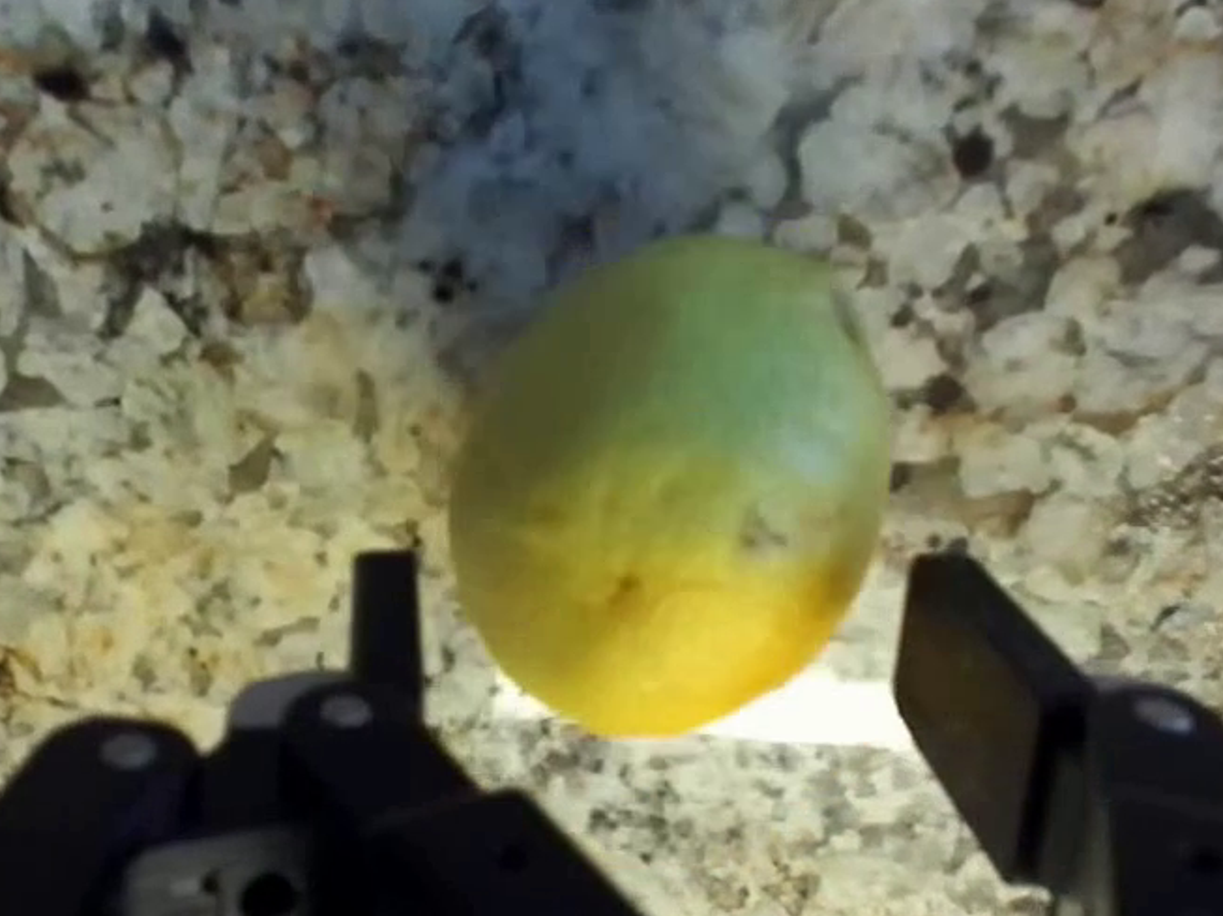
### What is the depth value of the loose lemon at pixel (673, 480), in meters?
about 0.158 m

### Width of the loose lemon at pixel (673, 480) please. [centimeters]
about 5.4 cm

